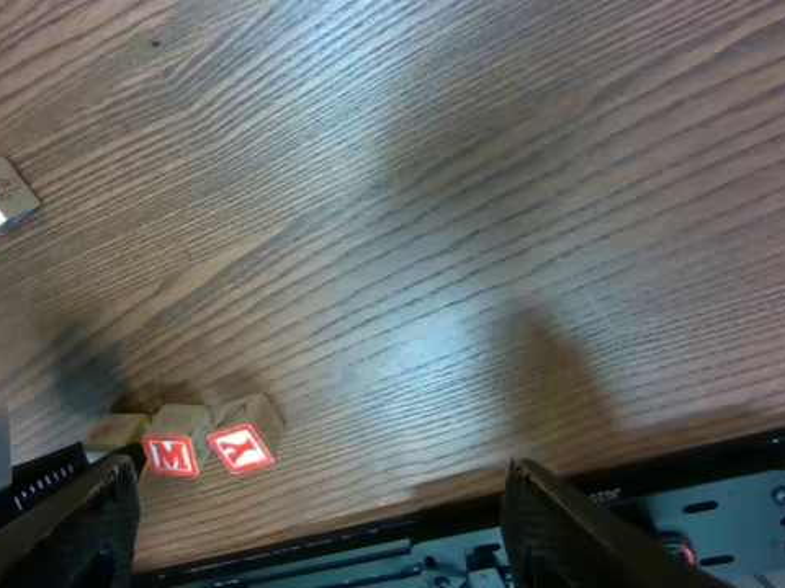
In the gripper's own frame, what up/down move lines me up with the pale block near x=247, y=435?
Down: 12.5 cm
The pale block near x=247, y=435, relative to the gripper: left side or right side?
left
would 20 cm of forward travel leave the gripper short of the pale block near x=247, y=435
No
